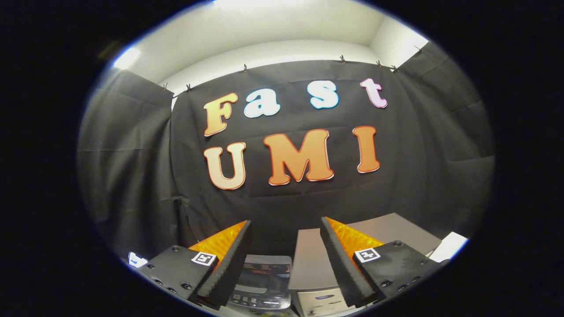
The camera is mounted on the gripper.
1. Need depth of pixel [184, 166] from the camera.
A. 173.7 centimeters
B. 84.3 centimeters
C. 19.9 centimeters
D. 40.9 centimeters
B. 84.3 centimeters
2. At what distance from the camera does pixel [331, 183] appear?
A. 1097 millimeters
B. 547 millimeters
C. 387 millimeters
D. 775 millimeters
D. 775 millimeters
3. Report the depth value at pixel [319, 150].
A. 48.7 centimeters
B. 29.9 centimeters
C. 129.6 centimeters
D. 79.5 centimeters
D. 79.5 centimeters
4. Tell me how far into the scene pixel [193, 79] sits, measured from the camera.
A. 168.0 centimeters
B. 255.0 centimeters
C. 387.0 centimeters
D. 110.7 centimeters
D. 110.7 centimeters
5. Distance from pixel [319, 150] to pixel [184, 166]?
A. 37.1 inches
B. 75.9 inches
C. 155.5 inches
A. 37.1 inches
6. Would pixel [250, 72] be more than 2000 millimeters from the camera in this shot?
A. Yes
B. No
B. No
